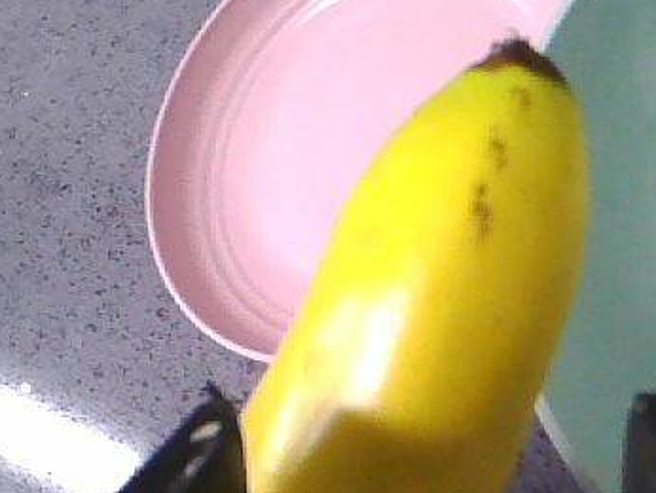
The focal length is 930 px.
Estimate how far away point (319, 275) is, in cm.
14.2
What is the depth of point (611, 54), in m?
0.251
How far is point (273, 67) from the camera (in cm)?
41.3
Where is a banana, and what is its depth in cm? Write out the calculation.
Location: (385, 419)
Opposite edges: (293, 324), (524, 438)
Apparent size = √((524 − 293)² + (438 − 324)²) = 258 px
True size ≈ 3.8 cm
Depth = focal length × true size / apparent size = 930 × 3.8 / 258 = 13.7 cm
